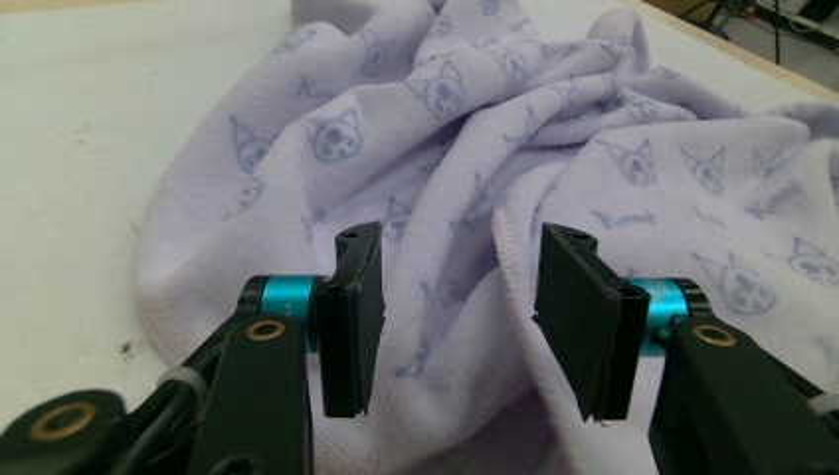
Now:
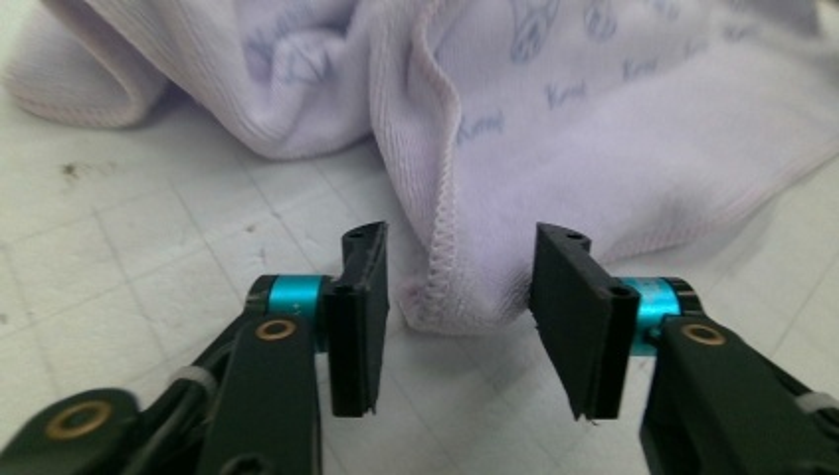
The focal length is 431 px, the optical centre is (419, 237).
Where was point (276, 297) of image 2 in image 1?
on the gripper
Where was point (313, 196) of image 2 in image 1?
hidden
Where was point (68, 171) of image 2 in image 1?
[125, 350]
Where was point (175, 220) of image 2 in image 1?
hidden
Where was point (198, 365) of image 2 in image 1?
on the gripper
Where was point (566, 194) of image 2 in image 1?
hidden
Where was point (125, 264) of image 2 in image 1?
hidden
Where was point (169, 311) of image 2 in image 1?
out of view
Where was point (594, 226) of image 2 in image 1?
hidden
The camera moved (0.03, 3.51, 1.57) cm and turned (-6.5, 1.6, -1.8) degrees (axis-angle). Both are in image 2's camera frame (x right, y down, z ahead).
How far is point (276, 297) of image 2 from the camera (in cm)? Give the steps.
Same point in image 1: it moves with the camera, so can't triangulate
Estimated depth ≈ 7.8 cm
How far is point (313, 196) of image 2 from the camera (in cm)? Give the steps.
Same point in image 1: hidden, so can't triangulate
Estimated depth ≈ 13.1 cm
